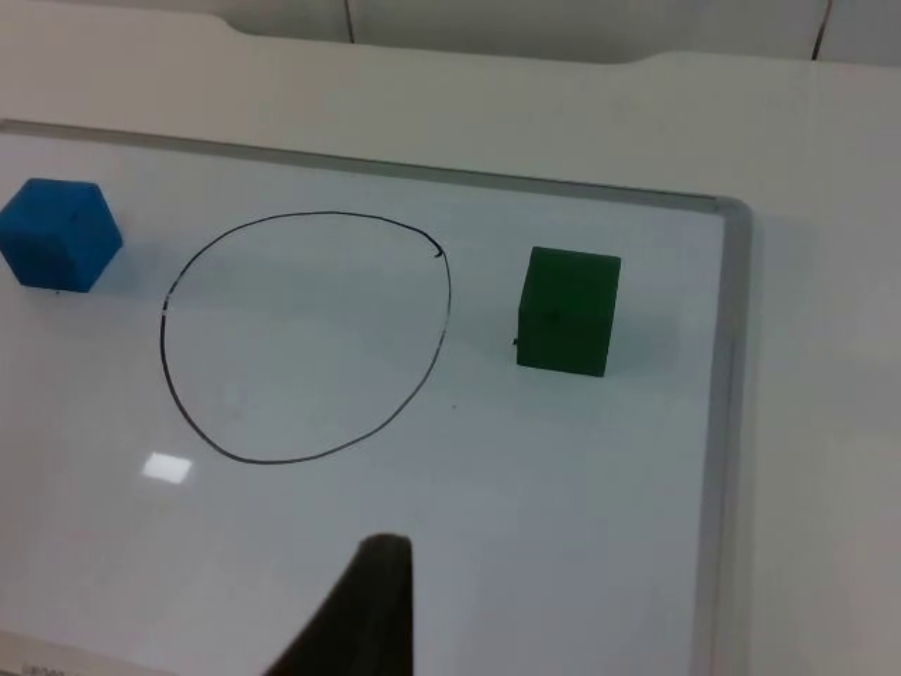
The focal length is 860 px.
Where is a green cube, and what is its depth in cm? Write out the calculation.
Position in the image: (566, 310)
Endpoints: (558, 371), (574, 251)
Size in the image = √((574 − 558)² + (371 − 251)²) = 121 px
Actual size ≈ 6.7 cm
Distance = focal length × actual size / size in the image = 860 × 6.7 / 121 = 47.6 cm
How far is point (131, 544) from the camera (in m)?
0.43
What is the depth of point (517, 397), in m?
0.47
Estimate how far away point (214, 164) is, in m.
0.63
